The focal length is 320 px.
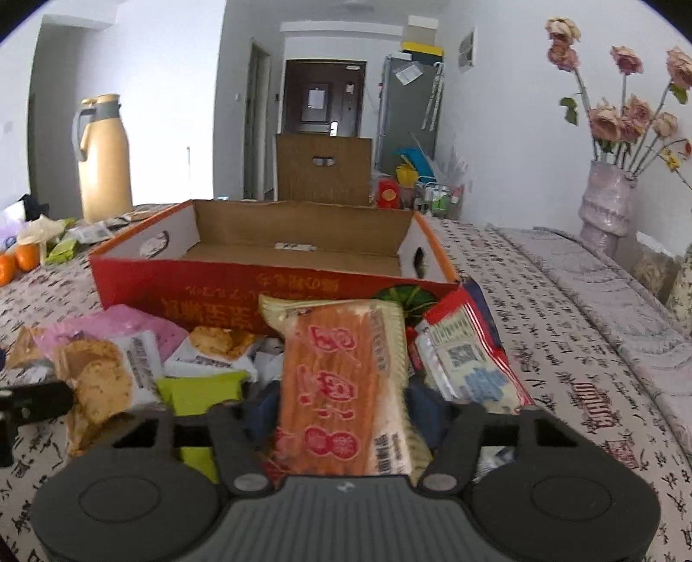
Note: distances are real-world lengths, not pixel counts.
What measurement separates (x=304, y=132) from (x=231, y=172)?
1.81 meters

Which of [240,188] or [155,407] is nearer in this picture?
[155,407]

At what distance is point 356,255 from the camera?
17.24 inches

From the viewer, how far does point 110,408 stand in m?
0.13

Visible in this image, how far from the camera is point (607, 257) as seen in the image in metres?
0.49

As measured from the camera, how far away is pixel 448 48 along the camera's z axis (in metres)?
2.09

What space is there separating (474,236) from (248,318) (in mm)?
523

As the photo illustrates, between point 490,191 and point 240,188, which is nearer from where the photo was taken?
point 490,191

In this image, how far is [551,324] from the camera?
1.076 ft

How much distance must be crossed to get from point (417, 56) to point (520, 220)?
237.1 centimetres

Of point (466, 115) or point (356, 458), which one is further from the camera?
point (466, 115)

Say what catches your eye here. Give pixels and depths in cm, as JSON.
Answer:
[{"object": "long orange snack packet", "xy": [341, 381], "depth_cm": 12.4}, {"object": "red-edged foil packet", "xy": [467, 349], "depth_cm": 16.7}, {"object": "open red cardboard box", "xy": [259, 276], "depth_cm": 22.3}]

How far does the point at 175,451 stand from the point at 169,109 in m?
3.18

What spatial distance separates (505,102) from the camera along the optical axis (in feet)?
3.98

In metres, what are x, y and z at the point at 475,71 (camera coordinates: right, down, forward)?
(0.840, -1.582, 1.551)

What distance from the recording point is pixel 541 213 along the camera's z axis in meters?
1.00

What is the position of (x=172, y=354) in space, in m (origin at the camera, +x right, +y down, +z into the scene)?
(-0.118, 0.028, 0.194)

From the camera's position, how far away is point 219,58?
1962mm
